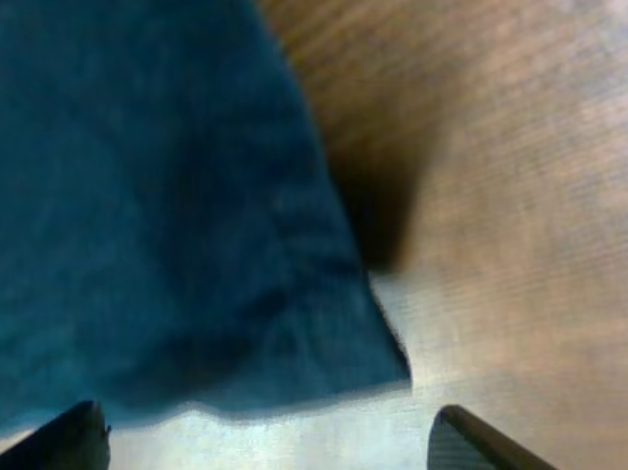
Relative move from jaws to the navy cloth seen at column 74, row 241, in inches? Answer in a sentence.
The displacement from the fingertips to the navy cloth in the end-effector frame is 1.7in to the left, 1.1in up and 1.1in forward.
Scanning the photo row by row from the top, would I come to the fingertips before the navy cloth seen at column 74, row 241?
No.
